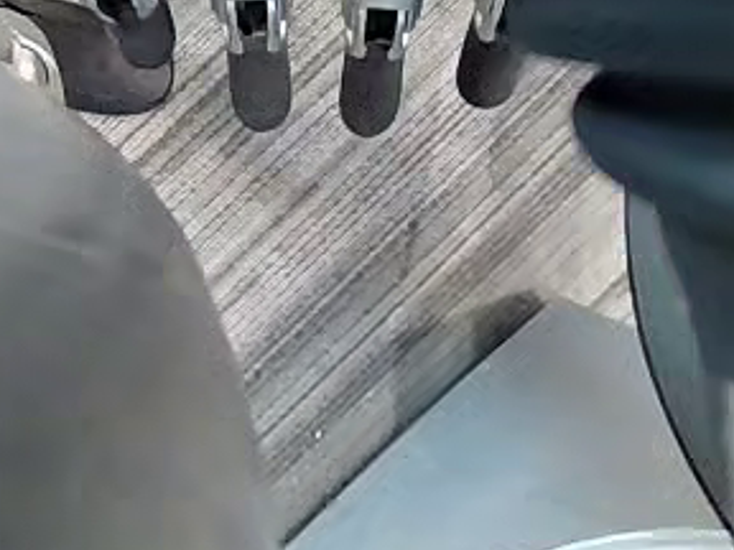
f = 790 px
Q: Please tell me the depth of the spot at column 615, row 418 as seen from the camera. [cm] Leave out the unit.
A: 52.3
Q: What depth would a depth sensor at the camera report for the spot at column 207, row 136 in cm? Leave out the unit.
A: 56.0
Q: Could you estimate how much farther the spot at column 212, row 77 is from the camera than the spot at column 638, row 31 in cm? Leave out the unit.
A: 49.1
Q: Depth to the spot at column 544, row 240, please. [cm] Leave out the unit.
A: 65.8
Q: Give me the range from the camera to the spot at column 656, row 202. [cm] Leave out the unit.
A: 7.1
Q: How far is the spot at column 717, row 240 from where the picture was taken in cm? Leave out the unit.
A: 6.7
Q: Find the distance between the spot at column 544, row 240 and the spot at column 615, row 418. [cm] Leave out the unit.
A: 18.3
Q: Can you estimate how far the spot at column 656, row 202 is from the spot at column 212, row 77 in cm? Leave out the unit.
A: 51.5
